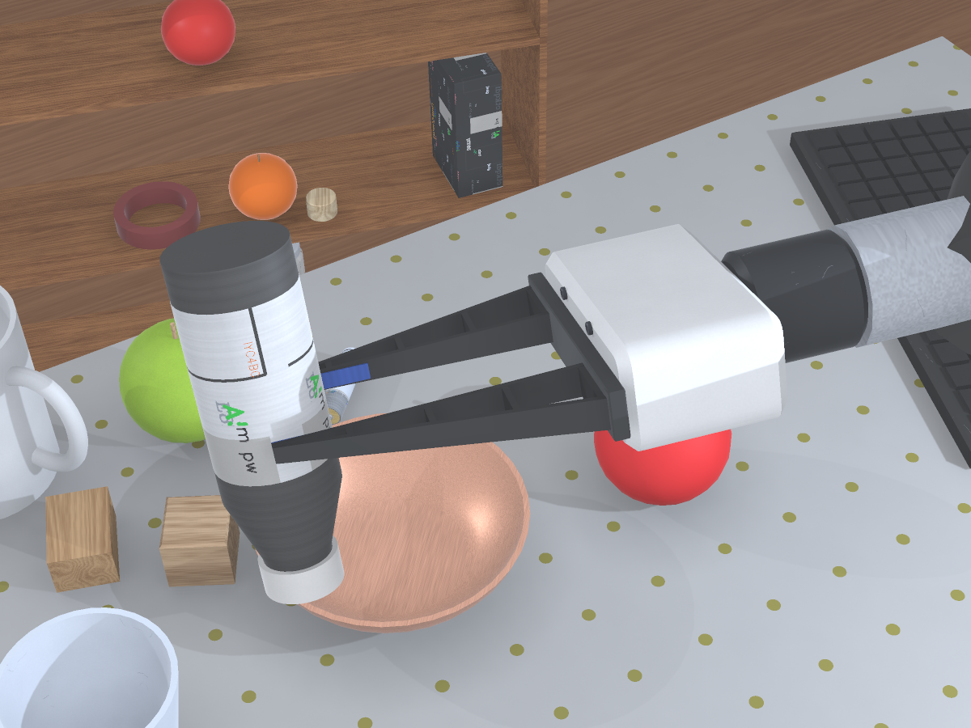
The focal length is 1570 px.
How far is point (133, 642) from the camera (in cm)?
71.2
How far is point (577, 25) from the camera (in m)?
2.671
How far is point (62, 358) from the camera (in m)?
2.101
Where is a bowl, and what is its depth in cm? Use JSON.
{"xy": [423, 535], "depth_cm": 83.0}
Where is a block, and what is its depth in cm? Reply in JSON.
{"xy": [198, 542], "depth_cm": 79.1}
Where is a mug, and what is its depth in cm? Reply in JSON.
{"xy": [30, 421], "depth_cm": 83.1}
